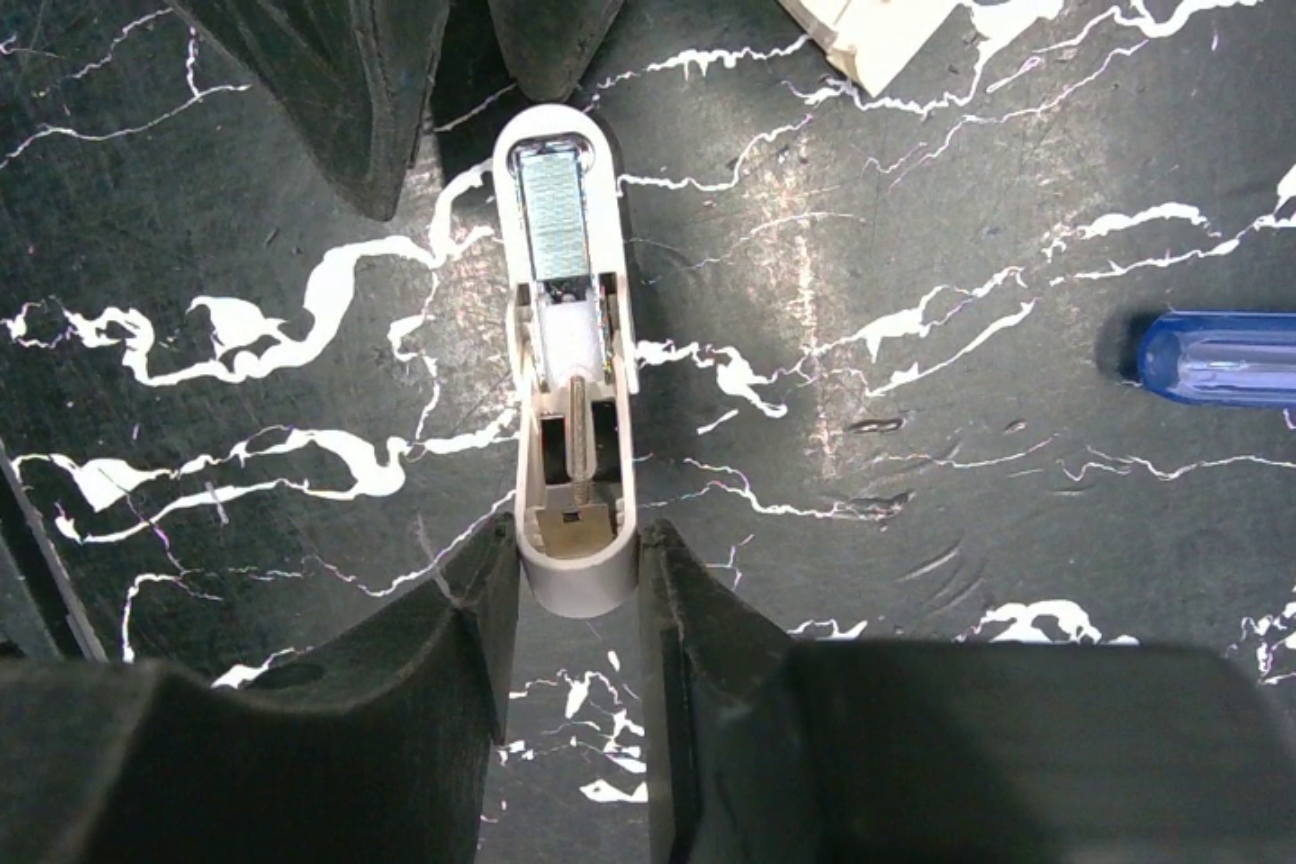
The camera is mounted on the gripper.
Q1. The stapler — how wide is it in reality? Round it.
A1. ~1 inch

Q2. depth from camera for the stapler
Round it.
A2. ~7 inches

